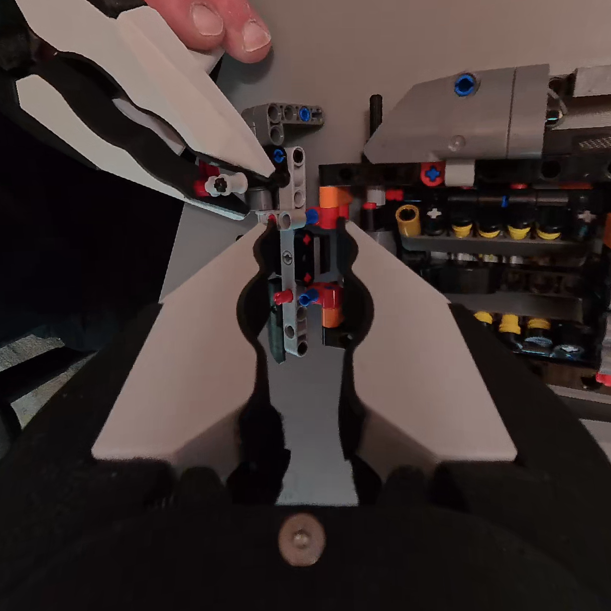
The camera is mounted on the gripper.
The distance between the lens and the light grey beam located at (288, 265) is 0.155 m.
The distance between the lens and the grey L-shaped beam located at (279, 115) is 0.145 m.
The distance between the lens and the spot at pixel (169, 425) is 0.069 m.
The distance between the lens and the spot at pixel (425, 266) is 0.135 m.
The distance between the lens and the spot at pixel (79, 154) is 0.162 m.
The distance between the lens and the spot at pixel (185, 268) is 0.223 m.
